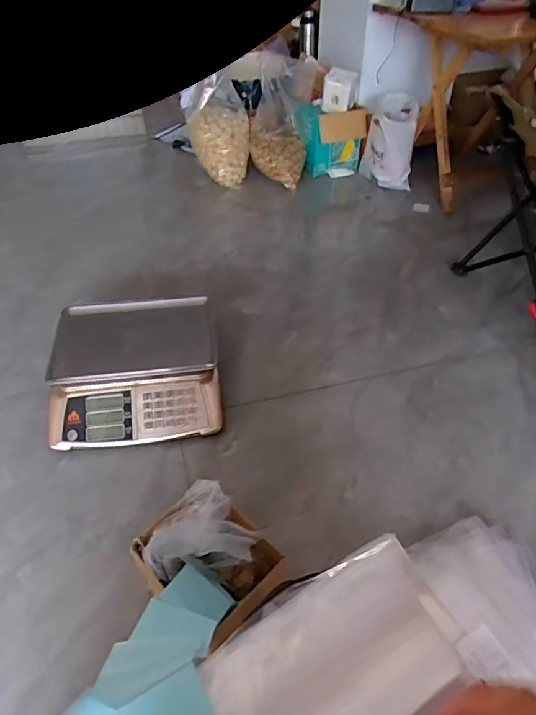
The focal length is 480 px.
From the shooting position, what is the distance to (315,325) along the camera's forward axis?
1168 millimetres

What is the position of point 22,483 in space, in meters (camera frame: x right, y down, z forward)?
(-0.437, 0.225, 0.863)

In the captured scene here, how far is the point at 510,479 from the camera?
34.36 inches

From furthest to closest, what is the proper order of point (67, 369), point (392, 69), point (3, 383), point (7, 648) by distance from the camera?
point (392, 69)
point (3, 383)
point (67, 369)
point (7, 648)

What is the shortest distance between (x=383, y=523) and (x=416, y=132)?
1268 mm

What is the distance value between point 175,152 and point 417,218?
100.3 cm

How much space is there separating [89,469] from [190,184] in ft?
3.578

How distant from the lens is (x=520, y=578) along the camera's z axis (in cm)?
72.9

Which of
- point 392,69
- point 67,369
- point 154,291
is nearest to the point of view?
point 67,369

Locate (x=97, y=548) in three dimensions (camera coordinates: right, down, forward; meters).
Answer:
(-0.278, 0.311, 0.788)

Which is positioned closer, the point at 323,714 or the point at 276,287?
the point at 323,714

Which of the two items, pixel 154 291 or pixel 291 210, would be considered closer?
pixel 154 291

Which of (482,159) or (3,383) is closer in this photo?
(3,383)

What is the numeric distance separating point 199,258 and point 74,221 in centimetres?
38.9

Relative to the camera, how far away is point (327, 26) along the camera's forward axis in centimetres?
168.7

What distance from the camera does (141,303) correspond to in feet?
3.418

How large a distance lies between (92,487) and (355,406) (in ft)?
1.695

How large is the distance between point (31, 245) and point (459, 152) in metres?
1.578

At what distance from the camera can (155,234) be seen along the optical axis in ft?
4.764

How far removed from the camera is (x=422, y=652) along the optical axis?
1.105 feet

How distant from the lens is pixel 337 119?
1628 mm

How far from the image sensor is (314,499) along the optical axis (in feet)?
2.802

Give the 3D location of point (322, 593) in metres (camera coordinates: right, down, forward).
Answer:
(0.040, 0.171, 0.352)
